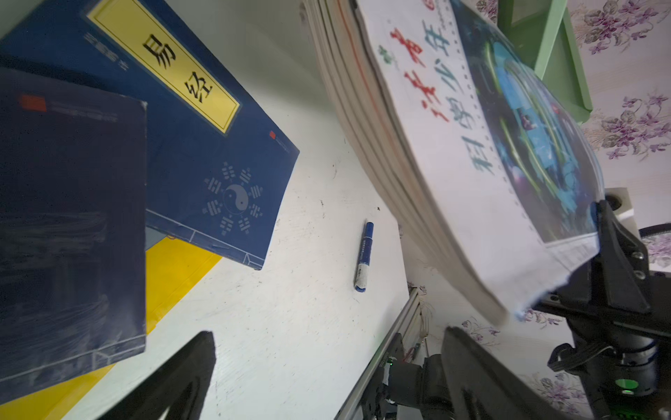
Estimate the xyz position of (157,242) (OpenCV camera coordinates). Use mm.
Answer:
(-118, 22, 160)

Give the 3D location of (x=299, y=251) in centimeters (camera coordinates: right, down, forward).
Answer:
(-4.0, 5.3, 30.1)

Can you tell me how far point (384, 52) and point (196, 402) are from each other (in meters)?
0.129

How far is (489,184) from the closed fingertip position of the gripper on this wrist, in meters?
0.088

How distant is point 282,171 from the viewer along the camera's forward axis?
25.0 centimetres

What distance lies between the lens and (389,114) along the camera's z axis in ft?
0.243

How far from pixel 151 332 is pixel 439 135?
210mm

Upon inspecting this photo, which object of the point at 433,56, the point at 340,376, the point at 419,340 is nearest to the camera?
the point at 433,56

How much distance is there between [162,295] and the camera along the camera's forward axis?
0.161 metres

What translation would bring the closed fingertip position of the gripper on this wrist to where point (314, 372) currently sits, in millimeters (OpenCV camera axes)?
(-21, 143, 203)

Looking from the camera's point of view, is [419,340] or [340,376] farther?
[419,340]

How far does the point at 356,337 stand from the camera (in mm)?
392

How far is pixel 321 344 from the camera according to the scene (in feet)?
1.032

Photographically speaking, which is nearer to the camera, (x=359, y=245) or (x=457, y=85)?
(x=457, y=85)

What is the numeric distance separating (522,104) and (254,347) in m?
0.287

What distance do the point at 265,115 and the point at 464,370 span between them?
22.8 centimetres

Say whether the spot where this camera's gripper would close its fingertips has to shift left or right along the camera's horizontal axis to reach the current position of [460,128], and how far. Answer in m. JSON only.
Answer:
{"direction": "right", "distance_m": 0.054}

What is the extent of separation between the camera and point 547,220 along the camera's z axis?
0.121 meters

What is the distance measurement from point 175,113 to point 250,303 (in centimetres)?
16.6

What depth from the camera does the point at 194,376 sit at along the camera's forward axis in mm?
80

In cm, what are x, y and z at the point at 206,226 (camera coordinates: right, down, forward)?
(-9.5, 1.4, 18.0)

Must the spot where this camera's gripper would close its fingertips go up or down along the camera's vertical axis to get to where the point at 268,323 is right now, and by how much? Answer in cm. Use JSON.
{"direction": "down", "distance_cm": 6.3}

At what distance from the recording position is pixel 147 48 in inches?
6.00

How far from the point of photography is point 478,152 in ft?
0.330

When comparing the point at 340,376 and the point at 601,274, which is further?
the point at 340,376

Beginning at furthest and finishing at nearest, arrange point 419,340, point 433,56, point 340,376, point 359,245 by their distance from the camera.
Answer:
point 419,340 → point 359,245 → point 340,376 → point 433,56

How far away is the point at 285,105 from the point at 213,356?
28.6cm
